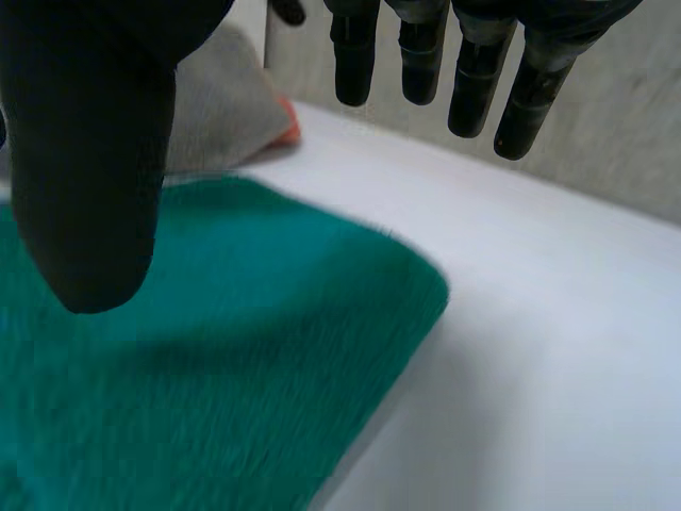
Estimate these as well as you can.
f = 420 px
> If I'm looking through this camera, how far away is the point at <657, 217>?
Somewhere near 52.8 cm.
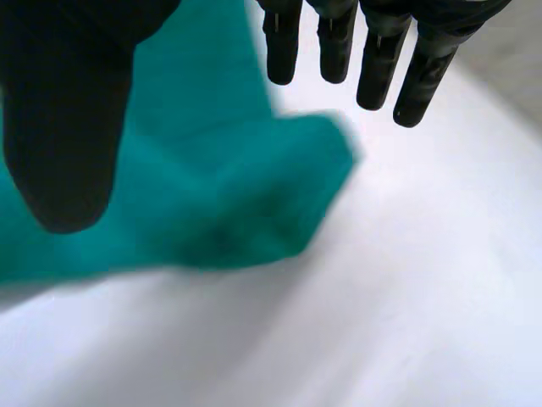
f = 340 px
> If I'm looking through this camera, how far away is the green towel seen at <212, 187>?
Somewhere near 29.0 cm.
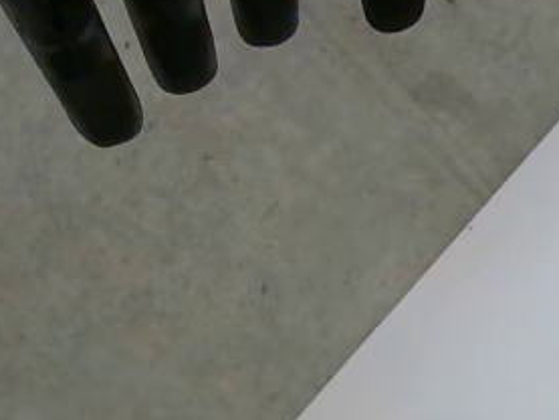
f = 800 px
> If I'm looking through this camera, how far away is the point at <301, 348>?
Somewhere near 71.1 cm.
